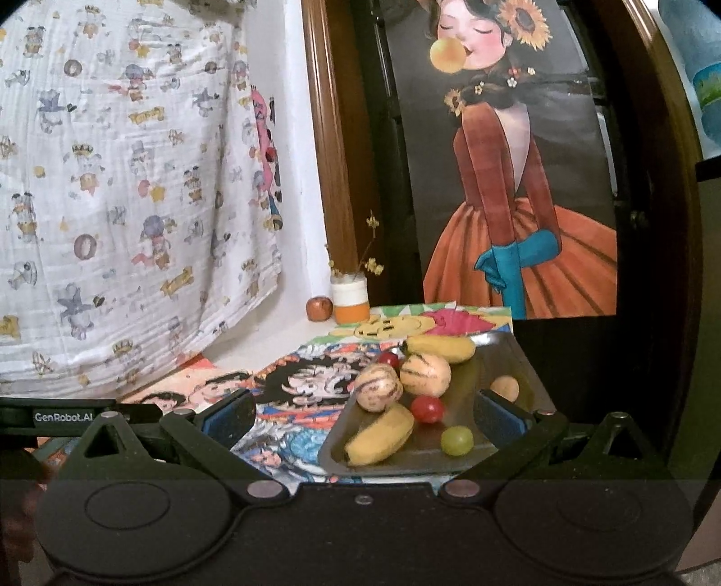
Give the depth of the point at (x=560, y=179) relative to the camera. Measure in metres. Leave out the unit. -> 0.765
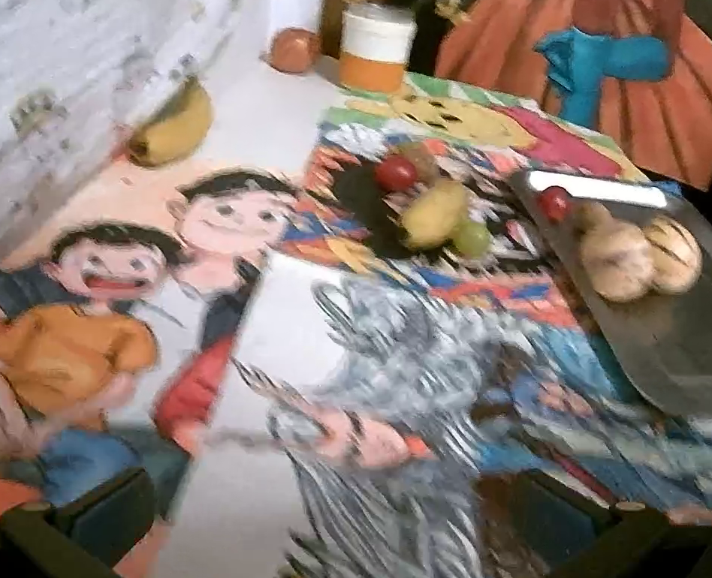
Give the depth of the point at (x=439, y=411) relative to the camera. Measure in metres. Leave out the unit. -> 0.236
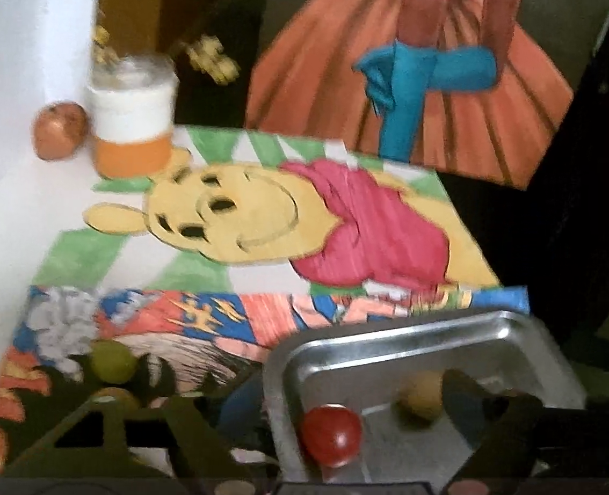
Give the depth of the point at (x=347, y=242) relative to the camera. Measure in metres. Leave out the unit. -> 0.328
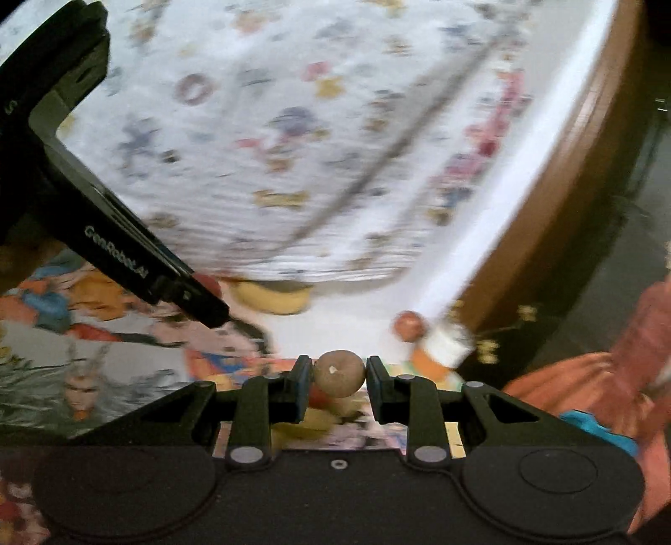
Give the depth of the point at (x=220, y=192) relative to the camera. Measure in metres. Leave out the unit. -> 0.328
